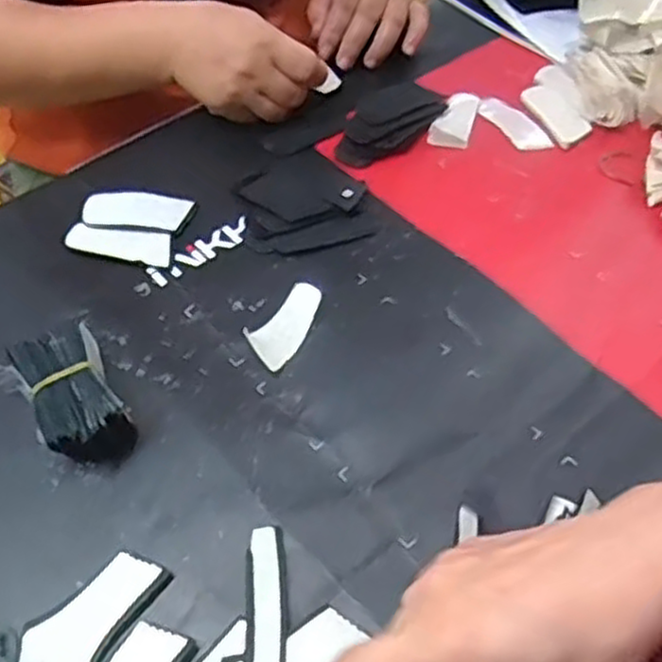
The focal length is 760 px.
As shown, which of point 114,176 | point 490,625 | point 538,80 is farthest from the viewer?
point 538,80

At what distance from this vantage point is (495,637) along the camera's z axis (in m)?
0.251

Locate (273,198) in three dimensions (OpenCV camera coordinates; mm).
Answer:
(-38, -89, 513)

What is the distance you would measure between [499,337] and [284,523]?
0.169m

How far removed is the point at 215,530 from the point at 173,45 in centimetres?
33.4

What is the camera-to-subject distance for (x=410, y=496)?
385 mm

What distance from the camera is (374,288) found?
18.49 inches

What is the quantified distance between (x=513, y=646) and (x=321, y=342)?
223 mm

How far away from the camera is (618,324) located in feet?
1.502

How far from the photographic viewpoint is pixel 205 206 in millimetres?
510

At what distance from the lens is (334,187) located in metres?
0.516

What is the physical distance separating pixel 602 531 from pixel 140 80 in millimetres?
446

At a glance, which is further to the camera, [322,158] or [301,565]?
[322,158]

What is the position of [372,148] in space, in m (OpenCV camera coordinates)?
(0.030, -0.132, 0.549)

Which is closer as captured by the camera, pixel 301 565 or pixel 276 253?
pixel 301 565

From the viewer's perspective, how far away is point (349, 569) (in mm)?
361

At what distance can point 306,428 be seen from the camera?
1.337 ft

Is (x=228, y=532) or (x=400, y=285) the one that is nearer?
(x=228, y=532)

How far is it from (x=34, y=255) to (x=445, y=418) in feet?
0.901

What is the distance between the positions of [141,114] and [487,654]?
1.748 ft

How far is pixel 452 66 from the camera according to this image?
0.611 meters

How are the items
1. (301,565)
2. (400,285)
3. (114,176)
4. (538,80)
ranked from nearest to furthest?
(301,565)
(400,285)
(114,176)
(538,80)

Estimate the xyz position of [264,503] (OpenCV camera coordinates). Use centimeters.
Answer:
(-3.3, 8.6, 37.9)
